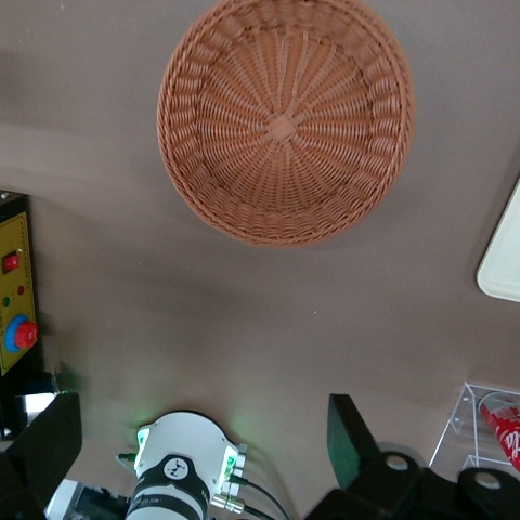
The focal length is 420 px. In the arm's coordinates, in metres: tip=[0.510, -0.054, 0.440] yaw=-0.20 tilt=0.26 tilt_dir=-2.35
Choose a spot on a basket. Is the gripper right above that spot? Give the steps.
Basket: pixel (285, 119)
Spot straight below the gripper: (273, 186)
Error right in the picture ≈ 0.014 m
Error up in the picture ≈ 0.083 m
Picture right, in the arm's axes = (cos(yaw), sin(yaw)) = (cos(-0.20), sin(-0.20)) = (0.980, -0.199)
Picture up, in the arm's axes = (-sin(yaw), cos(yaw)) = (0.199, 0.980)
Move = error right × picture right + error up × picture up = 0.014 × (0.980, -0.199) + 0.083 × (0.199, 0.980) = (0.030, 0.079) m
Goal = tip + move = (0.510, -0.054) + (0.030, 0.079) = (0.540, 0.025) m
Length of the move = √(0.030² + 0.079²) = 0.085 m
Lined up (within 0.02 m)? 0.085 ≥ 0.02, so no
